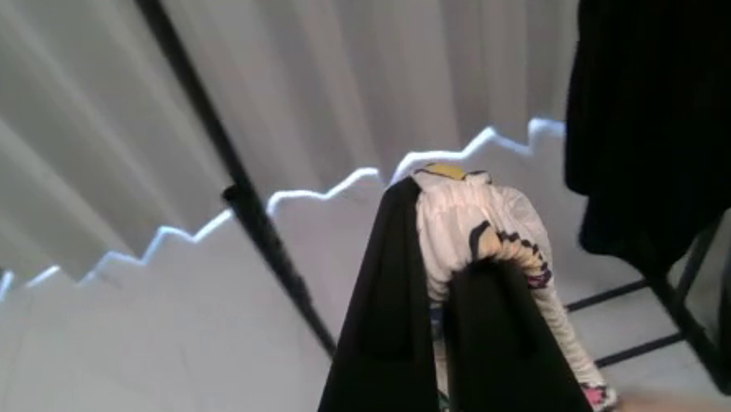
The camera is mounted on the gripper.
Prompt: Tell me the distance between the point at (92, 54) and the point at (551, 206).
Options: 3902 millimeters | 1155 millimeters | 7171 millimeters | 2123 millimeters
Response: 1155 millimeters

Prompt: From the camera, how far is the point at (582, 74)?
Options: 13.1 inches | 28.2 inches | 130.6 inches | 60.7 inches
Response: 28.2 inches

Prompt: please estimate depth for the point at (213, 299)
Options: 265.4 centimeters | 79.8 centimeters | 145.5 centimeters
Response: 145.5 centimeters

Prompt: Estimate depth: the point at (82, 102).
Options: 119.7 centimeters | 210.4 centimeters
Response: 119.7 centimeters

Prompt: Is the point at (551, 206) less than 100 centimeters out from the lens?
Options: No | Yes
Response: No

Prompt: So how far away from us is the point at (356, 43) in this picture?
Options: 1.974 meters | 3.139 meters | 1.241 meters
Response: 1.241 meters

